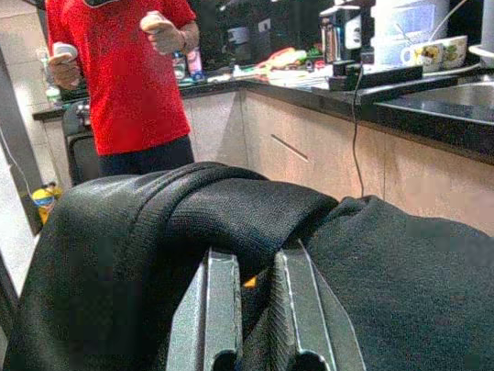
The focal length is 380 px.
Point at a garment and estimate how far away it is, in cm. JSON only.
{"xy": [144, 124], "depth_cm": 115.5}
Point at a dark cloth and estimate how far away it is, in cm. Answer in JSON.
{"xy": [173, 155], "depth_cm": 122.0}
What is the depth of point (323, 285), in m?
0.080
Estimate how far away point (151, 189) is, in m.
0.109
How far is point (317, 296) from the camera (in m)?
0.076
